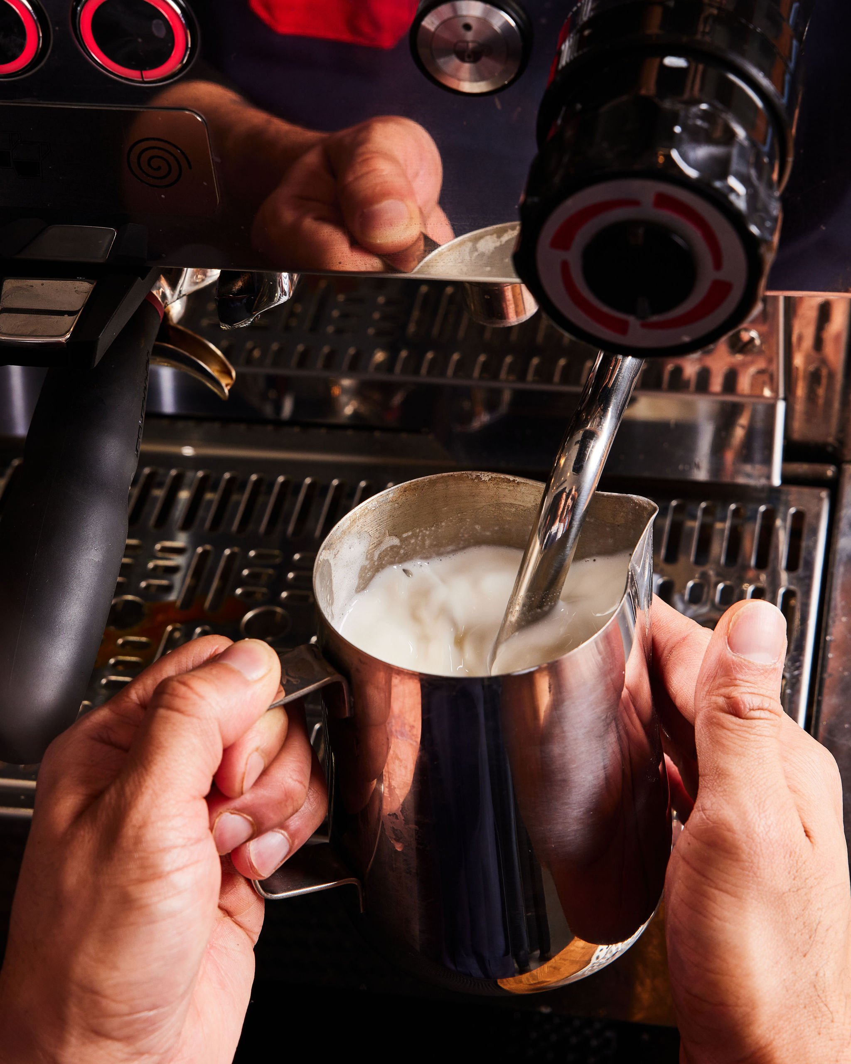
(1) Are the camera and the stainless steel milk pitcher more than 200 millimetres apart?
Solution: Yep
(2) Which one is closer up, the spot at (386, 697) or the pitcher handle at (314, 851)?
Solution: The spot at (386, 697)
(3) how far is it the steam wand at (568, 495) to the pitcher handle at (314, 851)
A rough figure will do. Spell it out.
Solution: One hundred twenty-nine millimetres
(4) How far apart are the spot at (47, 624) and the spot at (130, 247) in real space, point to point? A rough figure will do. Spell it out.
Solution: Ninety-nine millimetres
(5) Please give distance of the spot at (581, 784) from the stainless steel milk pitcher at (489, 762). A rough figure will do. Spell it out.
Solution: Twenty-five millimetres
